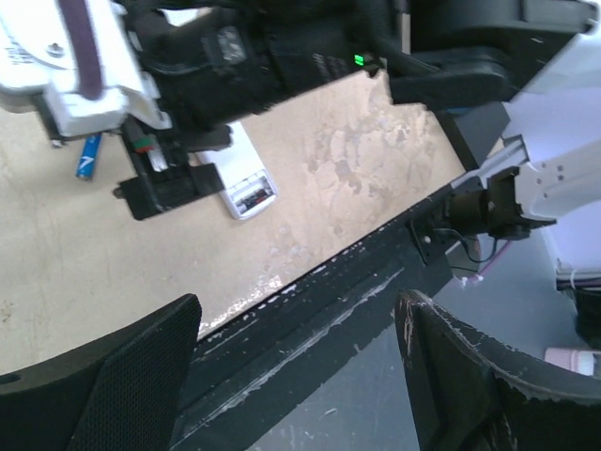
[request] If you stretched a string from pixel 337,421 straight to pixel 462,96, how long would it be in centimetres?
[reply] 37.6
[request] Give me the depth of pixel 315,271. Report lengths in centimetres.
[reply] 45.4
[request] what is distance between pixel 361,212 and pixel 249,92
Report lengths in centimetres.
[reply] 31.7
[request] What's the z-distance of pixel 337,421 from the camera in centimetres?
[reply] 43.9
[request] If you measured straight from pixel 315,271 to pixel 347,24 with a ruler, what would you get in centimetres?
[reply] 30.3
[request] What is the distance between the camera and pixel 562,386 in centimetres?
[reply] 6.4
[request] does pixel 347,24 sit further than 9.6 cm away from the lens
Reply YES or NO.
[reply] YES
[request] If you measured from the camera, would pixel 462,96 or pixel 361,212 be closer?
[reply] pixel 462,96
